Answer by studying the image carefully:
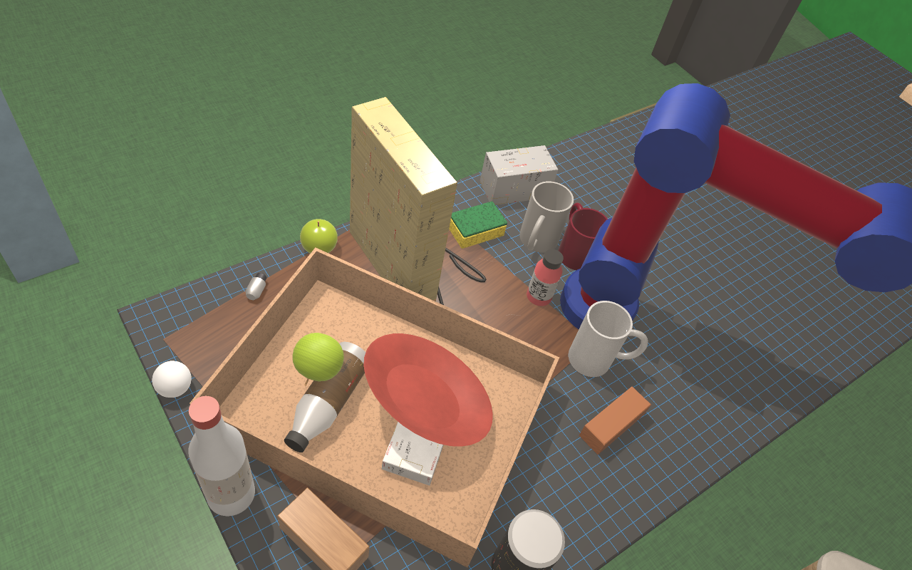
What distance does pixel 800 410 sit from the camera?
1102mm

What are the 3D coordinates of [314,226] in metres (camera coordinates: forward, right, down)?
(1.126, -0.225, -0.092)

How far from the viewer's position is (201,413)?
2.382ft

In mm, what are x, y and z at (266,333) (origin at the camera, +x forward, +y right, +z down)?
(1022, -274, 70)

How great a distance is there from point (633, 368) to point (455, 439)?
0.34m

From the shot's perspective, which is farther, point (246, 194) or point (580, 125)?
point (580, 125)

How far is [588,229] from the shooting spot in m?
1.23

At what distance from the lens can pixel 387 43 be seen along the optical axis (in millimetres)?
3098

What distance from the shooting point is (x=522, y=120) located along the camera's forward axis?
2.90m

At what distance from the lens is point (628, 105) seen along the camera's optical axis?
3054mm

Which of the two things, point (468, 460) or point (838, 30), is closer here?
point (468, 460)

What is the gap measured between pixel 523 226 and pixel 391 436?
1.459 feet

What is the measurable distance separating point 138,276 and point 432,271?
58.24 inches

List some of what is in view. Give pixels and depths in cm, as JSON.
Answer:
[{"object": "plate", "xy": [428, 390], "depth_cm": 99.9}, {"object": "mug", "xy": [576, 241], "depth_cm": 116.8}]

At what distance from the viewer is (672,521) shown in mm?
1935

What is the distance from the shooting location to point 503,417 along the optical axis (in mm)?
1022

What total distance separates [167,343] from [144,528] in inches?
37.45

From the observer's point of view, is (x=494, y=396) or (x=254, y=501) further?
(x=494, y=396)
